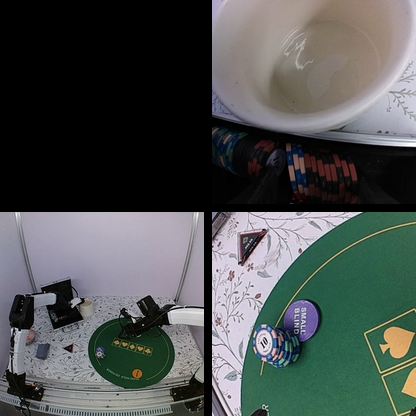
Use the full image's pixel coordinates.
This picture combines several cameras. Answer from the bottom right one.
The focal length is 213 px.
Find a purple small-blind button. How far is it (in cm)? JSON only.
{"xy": [303, 319], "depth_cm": 23.3}
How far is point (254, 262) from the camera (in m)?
0.30
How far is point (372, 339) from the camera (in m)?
0.20
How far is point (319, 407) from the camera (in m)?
0.21
